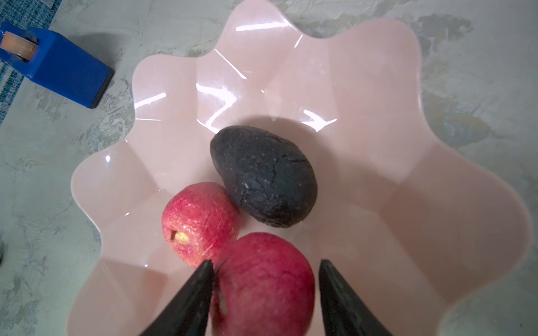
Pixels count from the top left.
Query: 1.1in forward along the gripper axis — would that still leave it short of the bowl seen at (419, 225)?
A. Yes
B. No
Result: B.
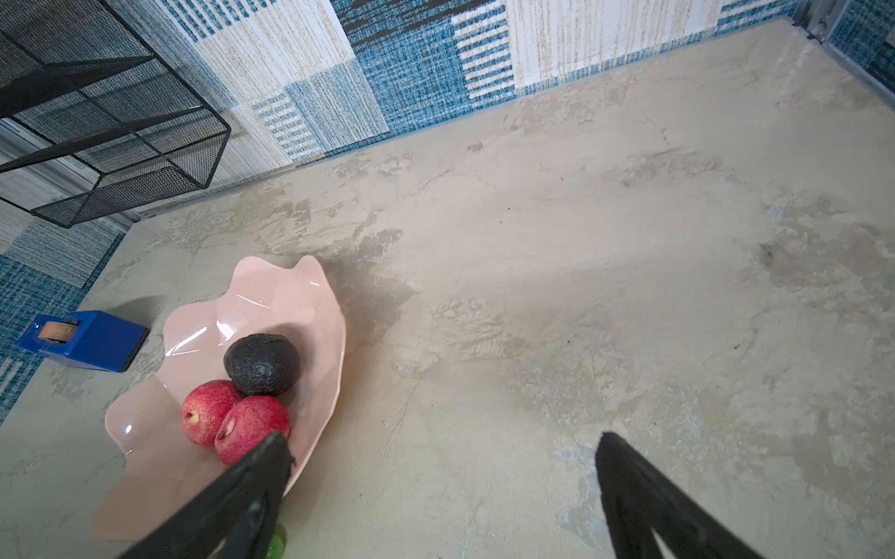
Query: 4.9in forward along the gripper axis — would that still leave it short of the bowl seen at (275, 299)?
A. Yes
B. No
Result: A.
